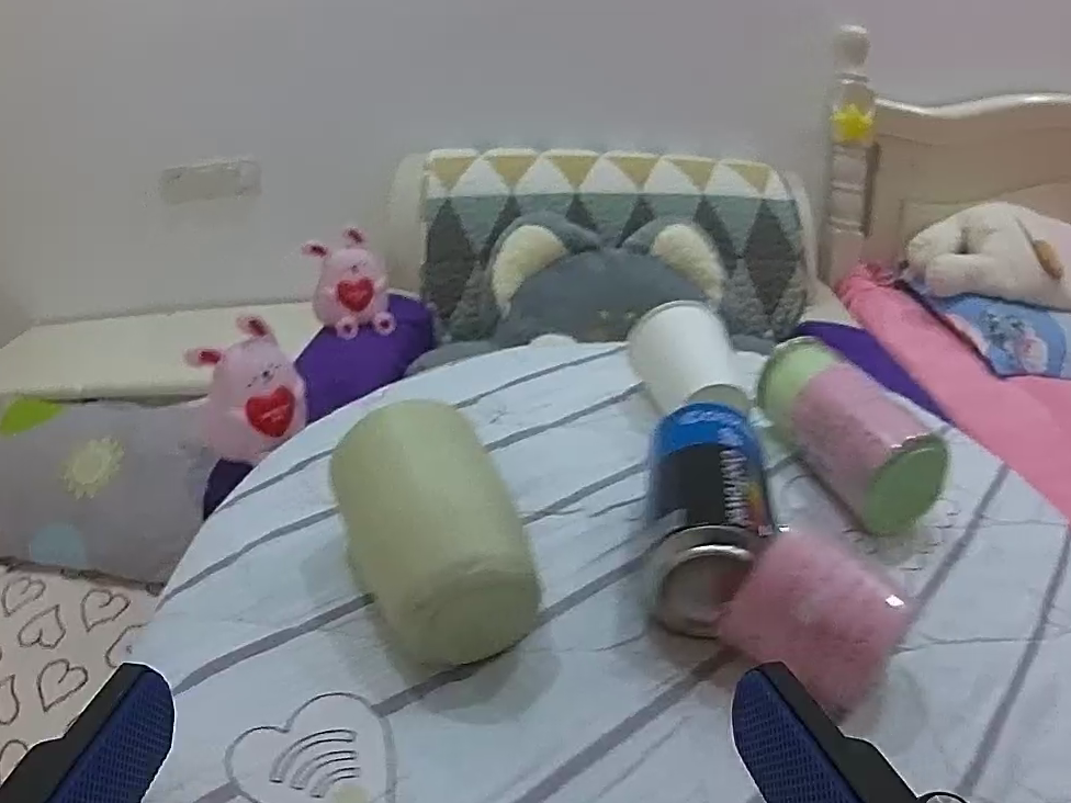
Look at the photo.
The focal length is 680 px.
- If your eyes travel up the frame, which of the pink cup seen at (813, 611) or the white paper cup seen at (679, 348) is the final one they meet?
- The white paper cup
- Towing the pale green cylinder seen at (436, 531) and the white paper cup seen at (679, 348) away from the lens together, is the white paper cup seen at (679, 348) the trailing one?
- No
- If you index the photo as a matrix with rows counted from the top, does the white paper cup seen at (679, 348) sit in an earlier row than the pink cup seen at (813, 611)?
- Yes
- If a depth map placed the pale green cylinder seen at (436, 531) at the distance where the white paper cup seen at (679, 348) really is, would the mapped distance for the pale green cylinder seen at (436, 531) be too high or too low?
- Too high
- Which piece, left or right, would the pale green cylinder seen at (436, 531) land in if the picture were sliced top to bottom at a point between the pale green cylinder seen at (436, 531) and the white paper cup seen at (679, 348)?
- Left
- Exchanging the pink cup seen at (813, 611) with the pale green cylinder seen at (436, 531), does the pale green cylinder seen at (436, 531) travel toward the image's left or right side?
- Right
